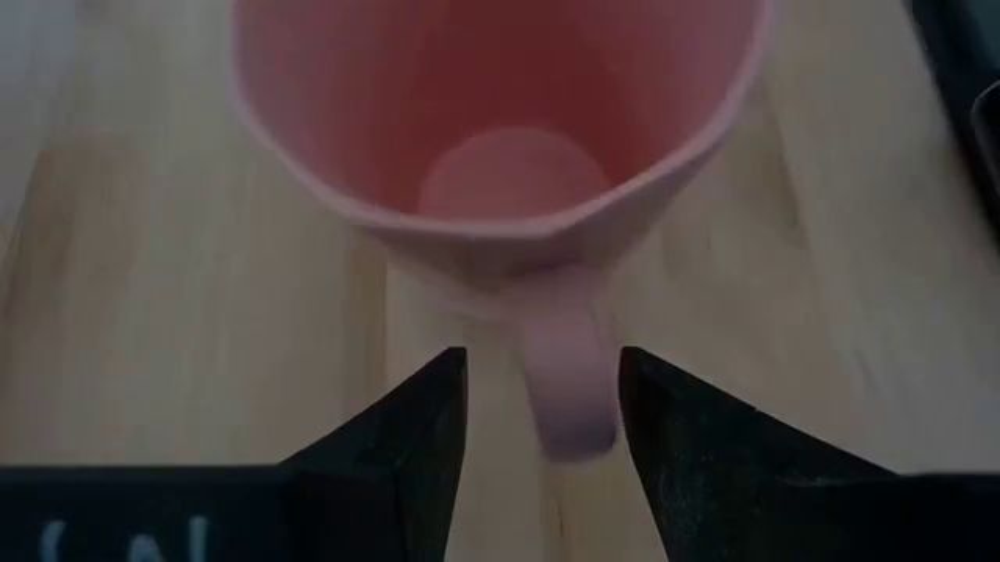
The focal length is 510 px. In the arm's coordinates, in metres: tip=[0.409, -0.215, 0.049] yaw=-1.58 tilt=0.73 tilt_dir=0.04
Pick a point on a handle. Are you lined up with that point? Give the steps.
Handle: at (567, 350)
Going straight down, the gripper lands at: (550, 374)
Error right in the picture ≈ 0.002 m
Error up in the picture ≈ -0.002 m
Picture right, in the arm's axes = (cos(yaw), sin(yaw)) = (cos(-1.58), sin(-1.58)) = (-0.009, -1.000)
Picture up, in the arm's axes = (-sin(yaw), cos(yaw)) = (1.000, -0.009)
Move = error right × picture right + error up × picture up = 0.002 × (-0.009, -1.000) + (-0.002) × (1.000, -0.009) = (-0.002, -0.002) m
New position = tip + move = (0.409, -0.215) + (-0.002, -0.002) = (0.407, -0.217) m
Length of the move = √((-0.002)² + (-0.002)²) = 0.003 m
Lined up (within 0.02 m)? 0.003 < 0.02, so yes
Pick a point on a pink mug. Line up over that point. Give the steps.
Pink mug: at (497, 127)
Going straight down, the gripper lands at: (550, 374)
Error right in the picture ≈ -0.014 m
Error up in the picture ≈ 0.090 m
Picture right, in the arm's axes = (cos(yaw), sin(yaw)) = (cos(-1.58), sin(-1.58)) = (-0.009, -1.000)
Picture up, in the arm's axes = (-sin(yaw), cos(yaw)) = (1.000, -0.009)
Move = error right × picture right + error up × picture up = -0.014 × (-0.009, -1.000) + 0.090 × (1.000, -0.009) = (0.090, 0.013) m
New position = tip + move = (0.409, -0.215) + (0.090, 0.013) = (0.499, -0.202) m
Length of the move = √(0.090² + 0.013²) = 0.091 m
Lined up before moving (within 0.02 m)? 0.091 ≥ 0.02, so no
